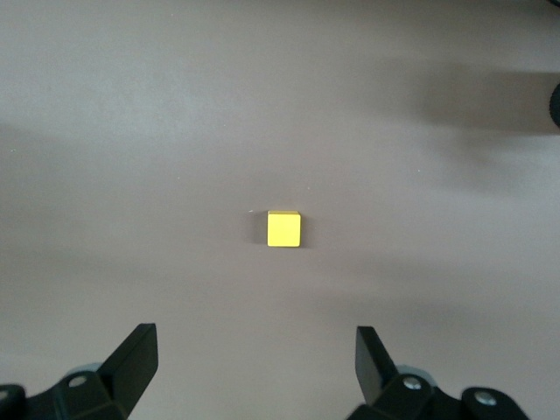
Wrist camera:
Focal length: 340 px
Please estimate the fingertips' distance from the small bright yellow cube. Reply in plain English. 35.8 cm away.
